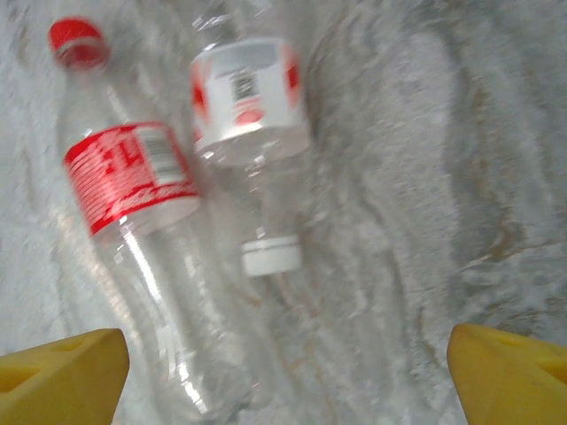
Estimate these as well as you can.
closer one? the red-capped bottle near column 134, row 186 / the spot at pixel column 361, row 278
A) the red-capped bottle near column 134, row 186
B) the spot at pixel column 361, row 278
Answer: A)
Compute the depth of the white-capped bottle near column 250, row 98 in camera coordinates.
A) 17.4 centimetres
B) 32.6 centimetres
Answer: A)
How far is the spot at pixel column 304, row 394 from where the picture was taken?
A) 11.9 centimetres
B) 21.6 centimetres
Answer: B)
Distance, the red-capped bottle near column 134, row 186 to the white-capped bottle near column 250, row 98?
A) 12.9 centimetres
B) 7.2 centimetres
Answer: B)
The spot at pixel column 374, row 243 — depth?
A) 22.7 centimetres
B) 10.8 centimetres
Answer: A)
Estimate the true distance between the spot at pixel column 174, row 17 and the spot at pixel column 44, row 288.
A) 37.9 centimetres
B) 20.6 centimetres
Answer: B)
